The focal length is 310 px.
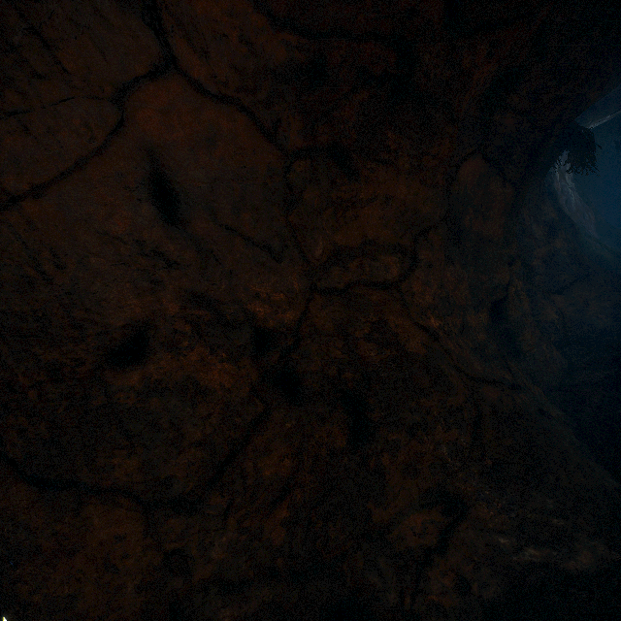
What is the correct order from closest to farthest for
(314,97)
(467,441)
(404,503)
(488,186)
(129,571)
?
(129,571), (314,97), (404,503), (467,441), (488,186)

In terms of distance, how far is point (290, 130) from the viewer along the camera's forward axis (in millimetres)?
2686

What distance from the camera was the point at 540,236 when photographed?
7305mm

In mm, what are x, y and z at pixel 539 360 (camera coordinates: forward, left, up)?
(5613, -4131, -903)

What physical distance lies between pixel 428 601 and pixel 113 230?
3624mm

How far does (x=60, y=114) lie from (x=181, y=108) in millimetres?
696

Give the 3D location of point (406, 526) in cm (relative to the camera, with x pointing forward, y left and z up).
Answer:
(279, -86, -194)

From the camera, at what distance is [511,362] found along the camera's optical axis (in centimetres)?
495

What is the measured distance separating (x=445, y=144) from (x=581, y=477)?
355 centimetres

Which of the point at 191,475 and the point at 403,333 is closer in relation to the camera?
the point at 191,475

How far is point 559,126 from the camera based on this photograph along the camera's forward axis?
5.02 meters

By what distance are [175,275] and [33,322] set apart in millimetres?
825

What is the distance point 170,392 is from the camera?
2.09m

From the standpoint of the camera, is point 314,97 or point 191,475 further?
point 314,97

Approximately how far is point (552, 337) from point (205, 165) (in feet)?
24.4

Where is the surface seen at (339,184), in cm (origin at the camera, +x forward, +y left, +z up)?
(319, -29, 129)

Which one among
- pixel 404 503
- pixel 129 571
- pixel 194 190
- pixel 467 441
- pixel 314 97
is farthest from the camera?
pixel 467 441

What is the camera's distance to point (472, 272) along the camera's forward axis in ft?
16.8

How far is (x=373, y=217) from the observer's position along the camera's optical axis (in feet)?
11.4

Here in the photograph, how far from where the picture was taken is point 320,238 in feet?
10.6

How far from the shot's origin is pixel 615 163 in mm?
14180

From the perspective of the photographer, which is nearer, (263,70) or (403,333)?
(263,70)

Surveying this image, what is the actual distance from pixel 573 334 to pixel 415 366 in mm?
5501
